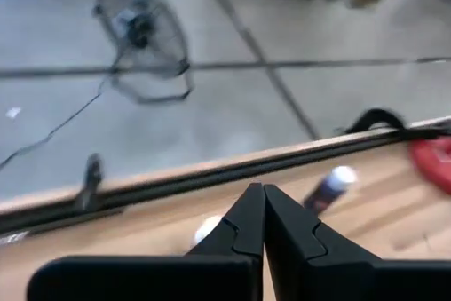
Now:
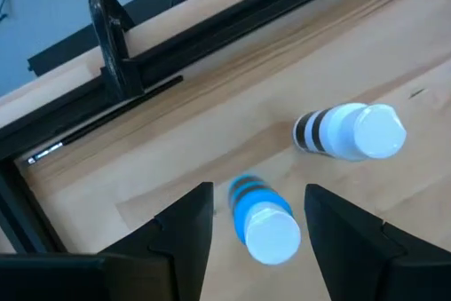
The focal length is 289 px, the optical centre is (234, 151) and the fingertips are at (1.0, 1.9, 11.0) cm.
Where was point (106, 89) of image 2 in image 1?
[75, 204]
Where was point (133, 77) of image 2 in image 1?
[94, 201]
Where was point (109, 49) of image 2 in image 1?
[86, 186]
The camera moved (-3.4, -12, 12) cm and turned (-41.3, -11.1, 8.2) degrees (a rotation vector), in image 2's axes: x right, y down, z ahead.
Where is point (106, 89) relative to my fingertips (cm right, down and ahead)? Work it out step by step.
Same point in image 1: (75, 204)
Lens distortion: small
Corrected for the turn = (75, 204) rotated by (41.3, 11.1, -8.2) degrees = (124, 4)
Parallax in y = 4 - 89 = -85 px
Pixels from centre = 4 - 151 = -147 px
Depth = (focal length * move down - pixels from centre * move ahead) / parallax = (289 * (-12) - (-147) * 12) / (-85) = (-3468 - (-1764)) / (-85) = -1704 / (-85) = 20.0 cm
Right of the camera = (x - centre x) * depth / focal length = (106 - 234) * 20.0 / 289 = -8.9 cm
Down from the camera = (y - centre y) * depth / focal length = (89 - 151) * 20.0 / 289 = -4.3 cm
From the fingertips = (right, down, depth) - fingertips = (-8.9, -4.3, 20.0) - (1.0, 1.9, 11.0) = (-9.9, -6.2, 9.0) cm
Between the fingers? no
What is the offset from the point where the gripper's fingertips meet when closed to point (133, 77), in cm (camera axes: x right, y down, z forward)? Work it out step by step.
Same point in image 1: (94, 201)
Lens distortion: small
Corrected for the turn = (94, 201) rotated by (41.3, 11.1, -8.2) degrees = (140, -3)
Parallax in y = -3 - 77 = -80 px
Pixels from centre = -3 - 151 = -154 px
Depth = (focal length * move down - pixels from centre * move ahead) / parallax = (289 * (-12) - (-154) * 12) / (-80) = (-3468 - (-1848)) / (-80) = -1620 / (-80) = 20.2 cm
Right of the camera = (x - centre x) * depth / focal length = (133 - 234) * 20.2 / 289 = -7.1 cm
Down from the camera = (y - centre y) * depth / focal length = (77 - 151) * 20.2 / 289 = -5.2 cm
From the fingertips = (right, down, depth) - fingertips = (-7.1, -5.2, 20.2) - (1.0, 1.9, 11.0) = (-8.1, -7.1, 9.2) cm
Between the fingers? no
